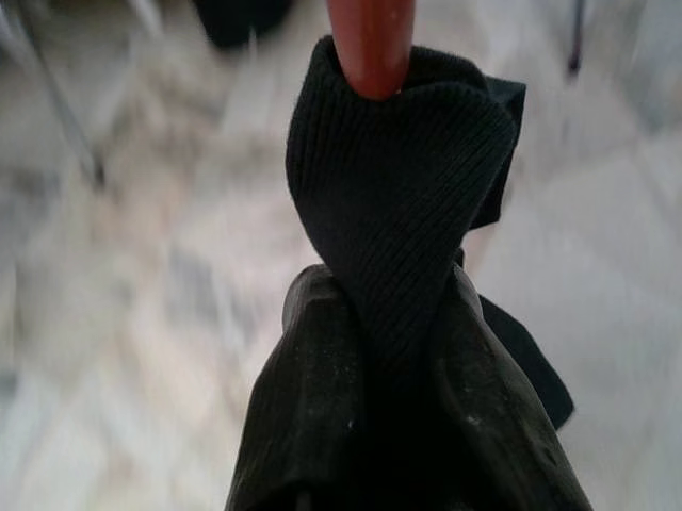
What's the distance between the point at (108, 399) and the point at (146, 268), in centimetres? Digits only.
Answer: 25.4
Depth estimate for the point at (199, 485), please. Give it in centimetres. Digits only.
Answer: 70.9
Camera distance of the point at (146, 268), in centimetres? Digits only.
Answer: 86.9
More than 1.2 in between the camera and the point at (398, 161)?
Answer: yes
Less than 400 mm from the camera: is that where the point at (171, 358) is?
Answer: no
